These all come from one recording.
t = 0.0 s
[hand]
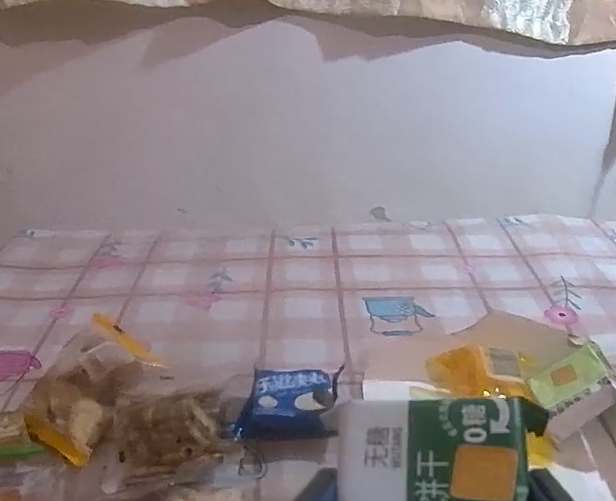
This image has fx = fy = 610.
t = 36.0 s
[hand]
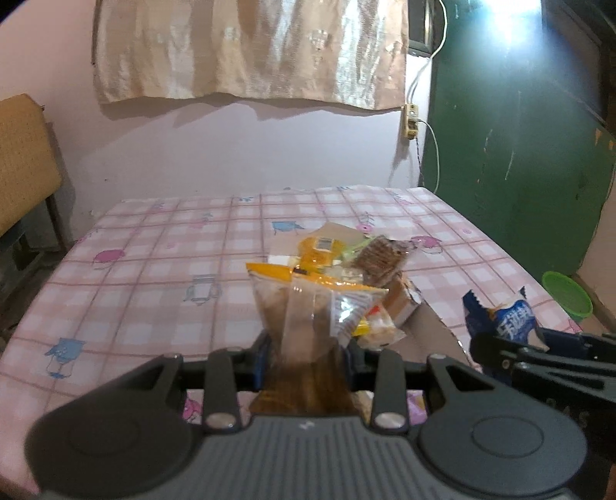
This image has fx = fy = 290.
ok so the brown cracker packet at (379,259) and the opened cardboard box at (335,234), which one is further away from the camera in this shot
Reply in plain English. Looks like the opened cardboard box.
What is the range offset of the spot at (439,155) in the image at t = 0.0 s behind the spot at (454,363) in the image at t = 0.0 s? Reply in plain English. It's 779mm deeper.
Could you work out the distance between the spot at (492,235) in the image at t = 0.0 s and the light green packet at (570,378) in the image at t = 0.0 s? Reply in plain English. 316mm or so.
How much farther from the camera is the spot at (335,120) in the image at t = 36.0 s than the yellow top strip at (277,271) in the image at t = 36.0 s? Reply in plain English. Roughly 896mm farther from the camera.
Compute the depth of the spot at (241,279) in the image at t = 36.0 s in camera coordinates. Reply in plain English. 392mm, roughly.
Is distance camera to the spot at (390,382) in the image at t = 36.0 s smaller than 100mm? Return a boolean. true
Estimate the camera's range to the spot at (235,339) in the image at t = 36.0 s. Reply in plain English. Close to 306mm.
